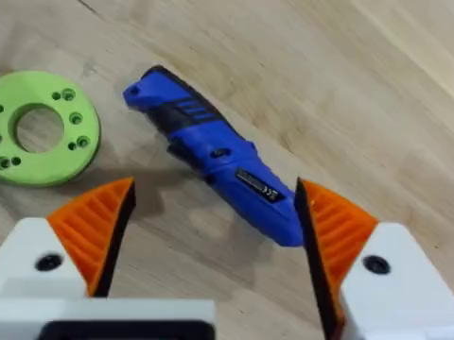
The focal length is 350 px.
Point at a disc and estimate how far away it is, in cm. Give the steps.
Pixel: (35, 127)
Edges: (34, 71), (34, 185)
Span in pixels = 185 − 71 = 114 px
Real span ≈ 8.3 cm
Depth = focal length × real span ÷ span in pixels = 350 × 8.3 ÷ 114 = 25.5 cm
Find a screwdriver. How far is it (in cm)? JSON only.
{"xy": [218, 165], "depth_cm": 25.1}
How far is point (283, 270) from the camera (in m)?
0.317
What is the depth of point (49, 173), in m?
0.246
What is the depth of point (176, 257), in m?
0.292
